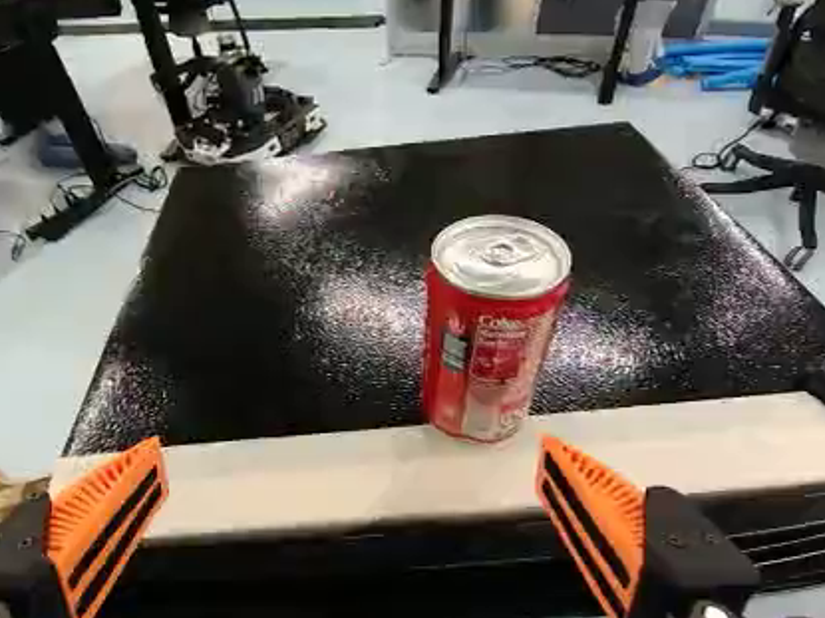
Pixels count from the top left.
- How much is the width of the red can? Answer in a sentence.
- In reality, the red can is 5.2 cm wide.
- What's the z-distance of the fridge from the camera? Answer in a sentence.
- From the viewpoint of this photo, the fridge is 33.9 cm away.
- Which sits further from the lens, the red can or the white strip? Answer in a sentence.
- Comparing the red can and the white strip, the more distant object is the white strip.
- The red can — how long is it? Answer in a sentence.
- Judging from the image, the red can is about 11.0 cm long.
